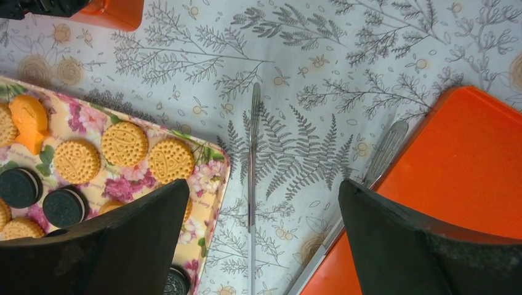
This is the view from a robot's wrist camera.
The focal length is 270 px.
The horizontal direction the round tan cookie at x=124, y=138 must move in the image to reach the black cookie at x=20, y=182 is left.
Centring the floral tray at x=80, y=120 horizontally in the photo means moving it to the right.
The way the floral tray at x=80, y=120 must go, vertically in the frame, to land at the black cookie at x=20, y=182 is down.
